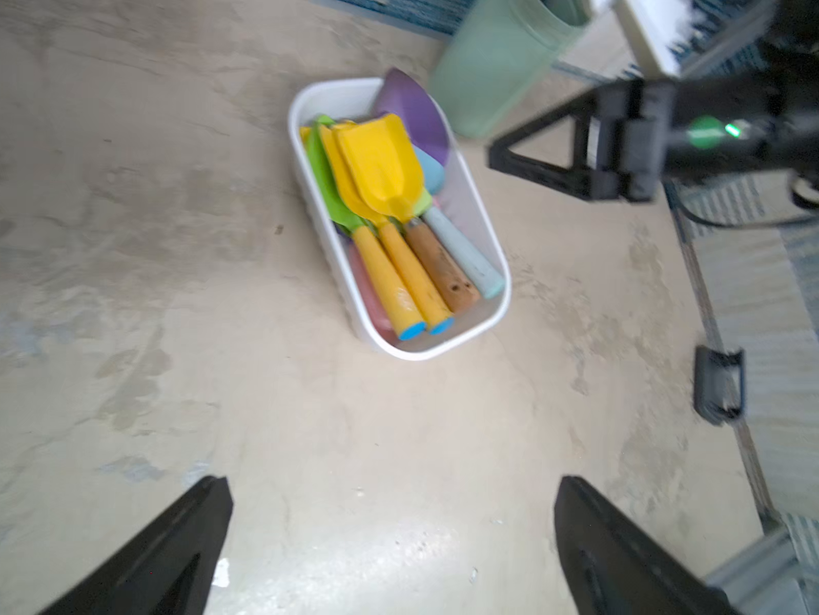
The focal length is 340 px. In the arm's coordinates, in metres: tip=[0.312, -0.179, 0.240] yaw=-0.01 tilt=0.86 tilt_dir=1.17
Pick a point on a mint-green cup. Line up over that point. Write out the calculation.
Mint-green cup: at (494, 69)
Spot straight below the gripper: (287, 439)
Gap right in the picture: about 0.169 m
Gap up in the picture: about 0.347 m
Picture right, in the arm's axes = (cos(yaw), sin(yaw)) = (cos(-0.01), sin(-0.01)) = (1.000, -0.010)
Picture up, in the arm's axes = (-sin(yaw), cos(yaw)) = (0.010, 1.000)
Move = gap right * picture right + gap up * picture up = 0.169 * (1.000, -0.010) + 0.347 * (0.010, 1.000) = (0.172, 0.345) m
Target = tip + move = (0.312, -0.179) + (0.172, 0.345) = (0.484, 0.166) m
Length of the move = sqrt(0.172^2 + 0.345^2) = 0.385 m
Lined up to begin with (within 0.02 m)? 0.385 >= 0.02, so no
